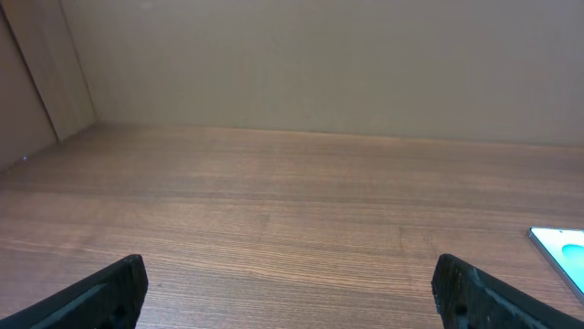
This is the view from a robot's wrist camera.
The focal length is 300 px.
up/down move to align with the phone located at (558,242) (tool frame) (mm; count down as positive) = 158
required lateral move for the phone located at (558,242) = right
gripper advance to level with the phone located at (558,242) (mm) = 196
